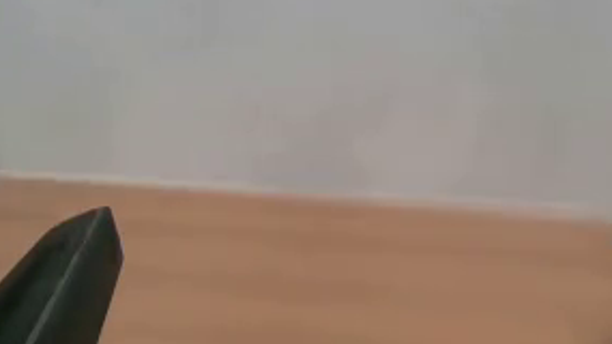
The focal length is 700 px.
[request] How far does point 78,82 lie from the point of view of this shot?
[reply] 97.9 cm
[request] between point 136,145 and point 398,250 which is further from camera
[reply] Point 136,145
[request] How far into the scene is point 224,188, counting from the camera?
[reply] 102.1 cm
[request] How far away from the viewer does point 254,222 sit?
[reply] 92.6 cm
